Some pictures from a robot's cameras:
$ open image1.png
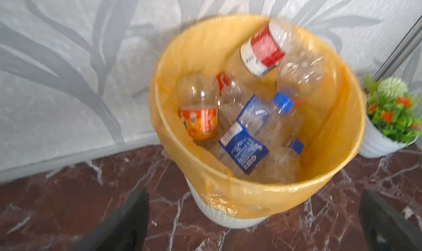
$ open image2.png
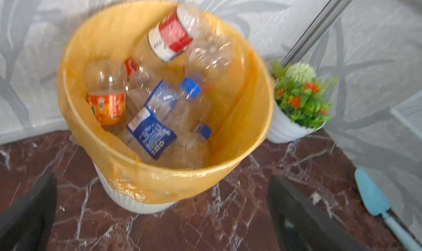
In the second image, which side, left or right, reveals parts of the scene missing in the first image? right
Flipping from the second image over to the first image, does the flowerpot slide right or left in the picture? right
